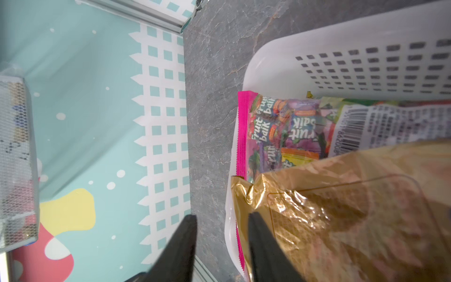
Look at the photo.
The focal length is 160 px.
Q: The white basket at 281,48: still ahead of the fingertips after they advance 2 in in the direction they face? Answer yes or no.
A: Yes
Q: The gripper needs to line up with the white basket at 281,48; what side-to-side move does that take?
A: 2.2 in to the right
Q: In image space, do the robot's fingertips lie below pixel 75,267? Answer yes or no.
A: No
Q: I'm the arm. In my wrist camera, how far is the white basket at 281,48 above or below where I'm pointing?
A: 3.6 in up
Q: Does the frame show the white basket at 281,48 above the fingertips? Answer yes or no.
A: Yes
